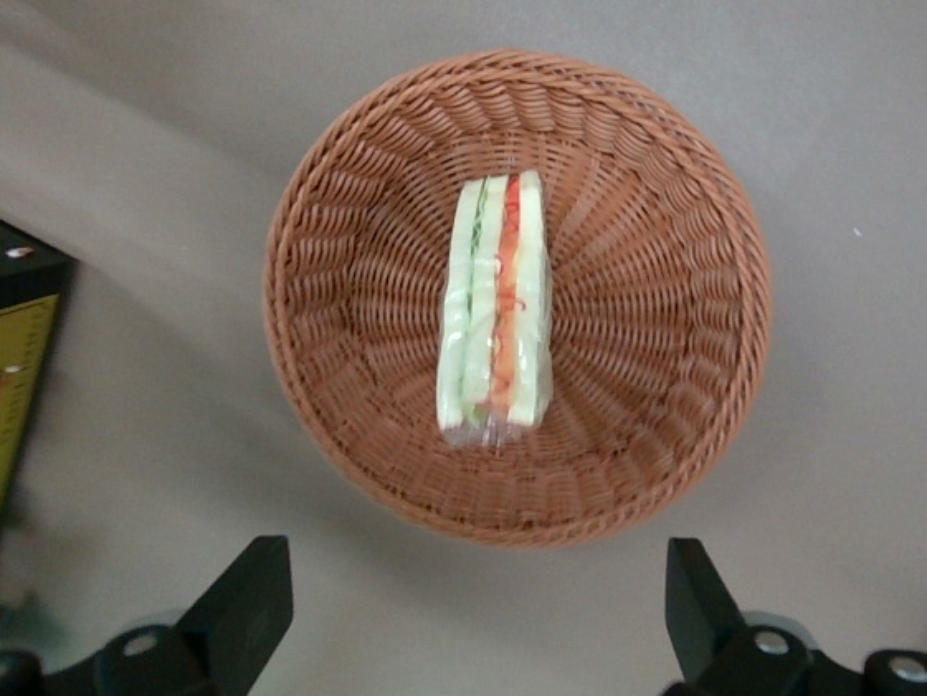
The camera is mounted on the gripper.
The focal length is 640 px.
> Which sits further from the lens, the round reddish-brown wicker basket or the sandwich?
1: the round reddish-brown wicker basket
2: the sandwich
1
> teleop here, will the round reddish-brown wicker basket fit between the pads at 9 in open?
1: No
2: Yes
1
